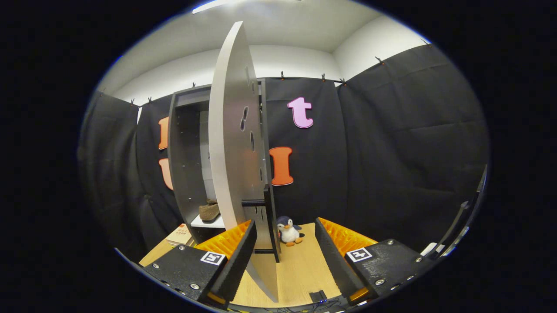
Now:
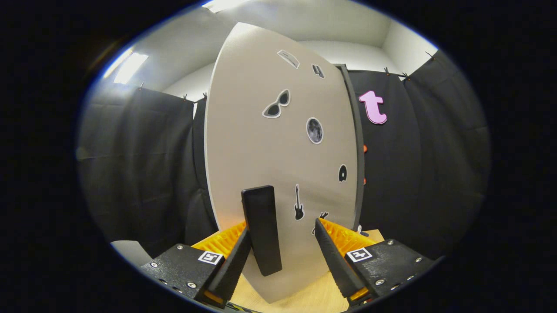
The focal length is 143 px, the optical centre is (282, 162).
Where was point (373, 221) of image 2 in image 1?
[302, 216]
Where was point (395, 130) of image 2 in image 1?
[321, 133]
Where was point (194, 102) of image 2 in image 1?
[139, 107]
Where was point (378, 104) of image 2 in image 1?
[306, 110]
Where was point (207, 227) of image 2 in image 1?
[161, 233]
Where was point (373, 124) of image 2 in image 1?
[298, 128]
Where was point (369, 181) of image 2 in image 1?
[295, 181]
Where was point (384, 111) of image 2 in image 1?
[311, 116]
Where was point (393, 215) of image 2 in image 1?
[324, 208]
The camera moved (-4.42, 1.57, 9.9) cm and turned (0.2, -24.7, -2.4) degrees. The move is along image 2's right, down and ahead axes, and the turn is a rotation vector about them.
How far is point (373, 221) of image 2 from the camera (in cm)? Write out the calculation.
Match in image 1: (302, 216)
Lens distortion: too large to triangulate
Depth ≈ 67.4 cm
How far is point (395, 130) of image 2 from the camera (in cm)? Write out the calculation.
Match in image 1: (321, 133)
Lens distortion: too large to triangulate
Depth ≈ 62.2 cm
